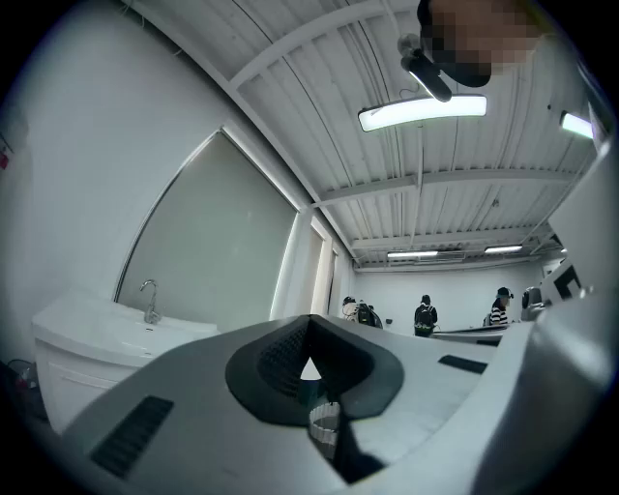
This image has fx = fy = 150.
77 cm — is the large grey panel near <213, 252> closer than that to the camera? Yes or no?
No.
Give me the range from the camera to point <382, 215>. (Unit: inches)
99.5 in.
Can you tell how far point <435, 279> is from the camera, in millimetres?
3371 mm.
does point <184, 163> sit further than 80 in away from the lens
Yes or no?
No.
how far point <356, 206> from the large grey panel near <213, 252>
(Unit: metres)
2.258 m.
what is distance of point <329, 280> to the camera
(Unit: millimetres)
3243 mm.
